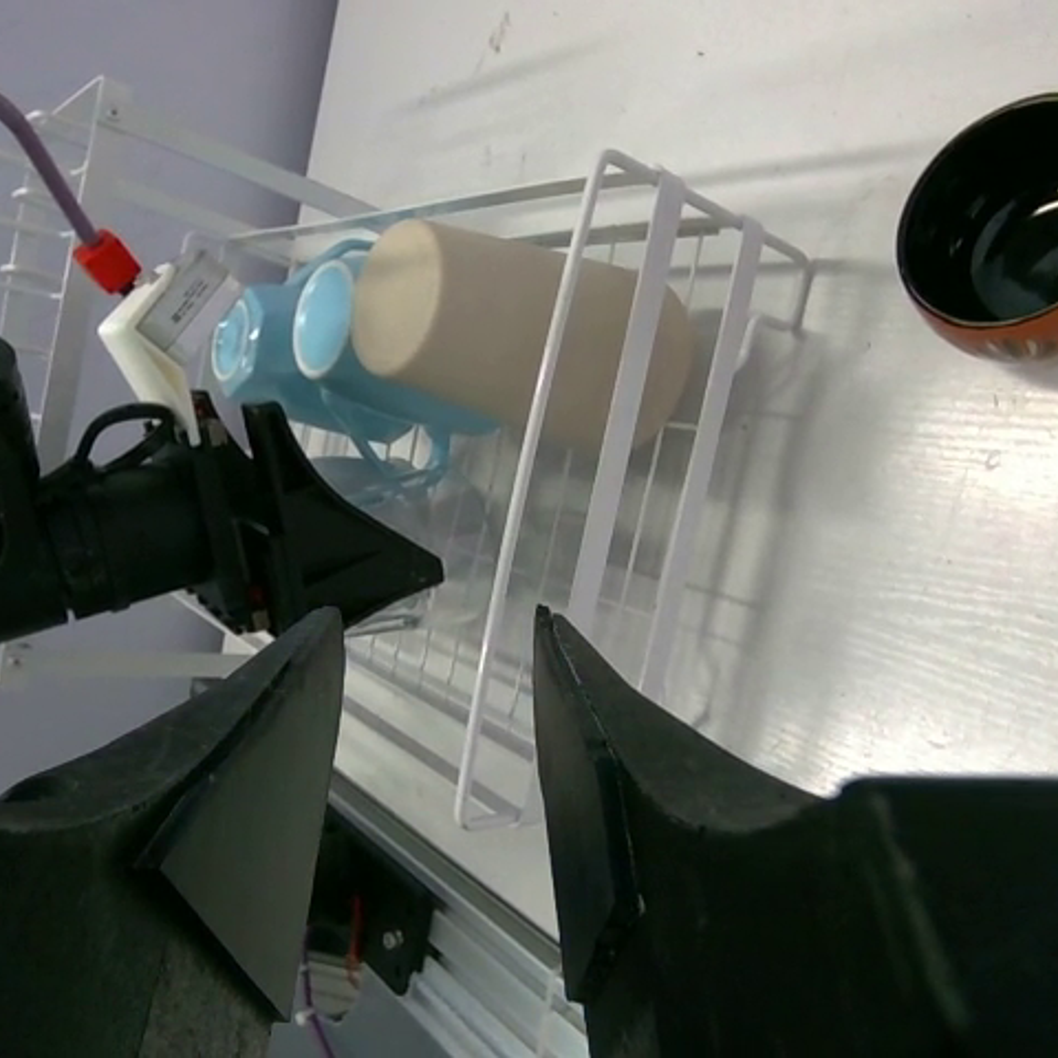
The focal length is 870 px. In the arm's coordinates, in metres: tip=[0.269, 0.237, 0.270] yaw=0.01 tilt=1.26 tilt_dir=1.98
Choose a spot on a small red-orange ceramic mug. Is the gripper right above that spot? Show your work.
Small red-orange ceramic mug: pixel (1023, 230)
Going straight down, the gripper lands at: (1015, 664)
Offset right in the image ~ 0.027 m
Offset up in the image ~ 0.152 m
Image right, in the arm's axes = (cos(yaw), sin(yaw)) = (cos(0.01), sin(0.01)) = (1.000, 0.010)
Image up, in the arm's axes = (-sin(yaw), cos(yaw)) = (-0.010, 1.000)
Move = offset right * image right + offset up * image up = 0.027 * (1.000, 0.010) + 0.152 * (-0.010, 1.000) = (0.025, 0.152) m
New position = tip + move = (0.269, 0.237) + (0.025, 0.152) = (0.294, 0.389) m
Length of the move = sqrt(0.025**2 + 0.152**2) = 0.154 m
Lined up (within 0.02 m)? 0.154 >= 0.02, so no
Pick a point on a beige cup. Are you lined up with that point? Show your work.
Beige cup: pixel (455, 303)
Going straight down, the gripper lands at: (1015, 664)
Offset right in the image ~ -0.106 m
Offset up in the image ~ 0.126 m
Image right, in the arm's axes = (cos(yaw), sin(yaw)) = (cos(0.01), sin(0.01)) = (1.000, 0.010)
Image up, in the arm's axes = (-sin(yaw), cos(yaw)) = (-0.010, 1.000)
Move = offset right * image right + offset up * image up = -0.106 * (1.000, 0.010) + 0.126 * (-0.010, 1.000) = (-0.107, 0.125) m
New position = tip + move = (0.269, 0.237) + (-0.107, 0.125) = (0.162, 0.362) m
Length of the move = sqrt((-0.107)**2 + 0.125**2) = 0.165 m
Lined up (within 0.02 m)? 0.165 >= 0.02, so no
